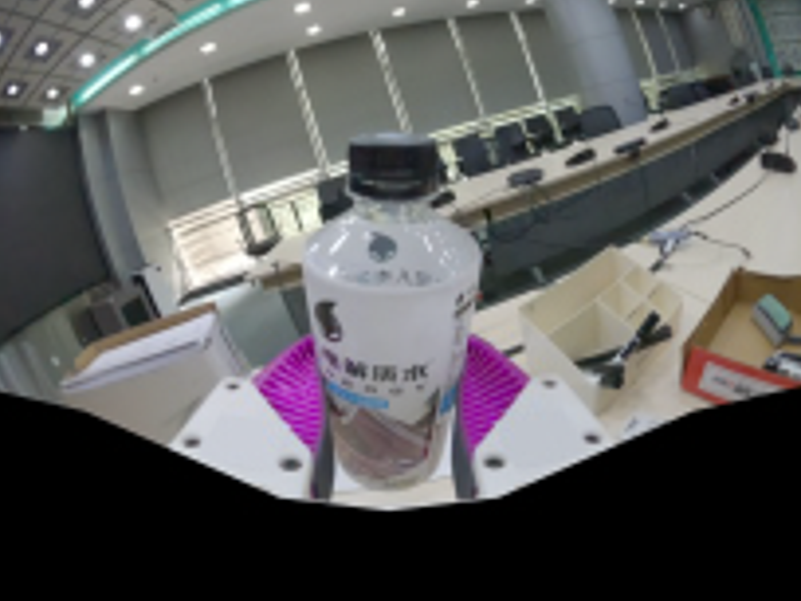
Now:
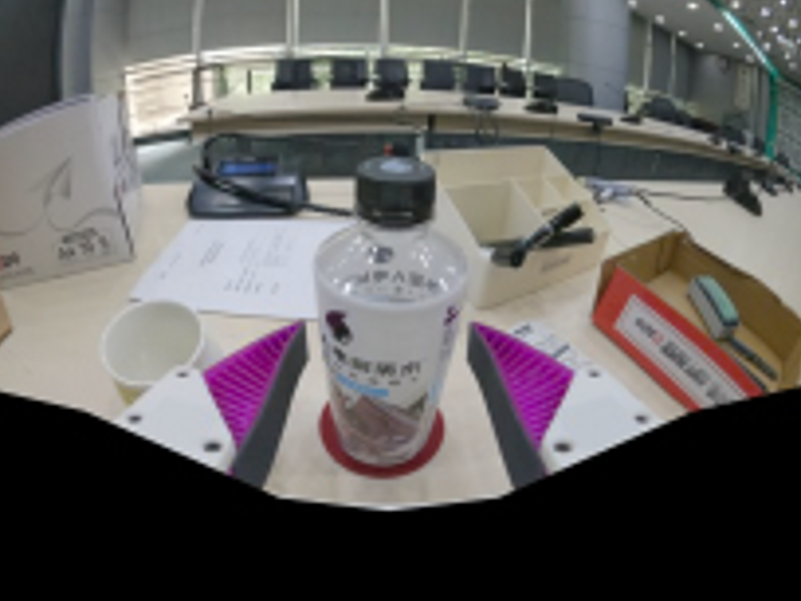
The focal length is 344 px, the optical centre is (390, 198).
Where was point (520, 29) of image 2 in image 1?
[526, 74]
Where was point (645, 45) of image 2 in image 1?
[638, 34]
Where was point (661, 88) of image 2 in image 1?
[669, 69]
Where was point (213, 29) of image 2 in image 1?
[244, 169]
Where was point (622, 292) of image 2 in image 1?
[700, 361]
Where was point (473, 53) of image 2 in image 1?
[494, 117]
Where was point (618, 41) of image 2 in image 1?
[617, 48]
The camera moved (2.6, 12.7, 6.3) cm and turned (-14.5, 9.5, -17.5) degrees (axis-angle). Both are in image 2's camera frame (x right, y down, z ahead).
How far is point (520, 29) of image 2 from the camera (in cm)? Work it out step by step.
In image 1: (526, 74)
Lens distortion: too large to triangulate
Estimated depth ≈ 528.7 cm
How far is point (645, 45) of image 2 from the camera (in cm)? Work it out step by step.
In image 1: (638, 34)
Lens distortion: too large to triangulate
Estimated depth ≈ 563.1 cm
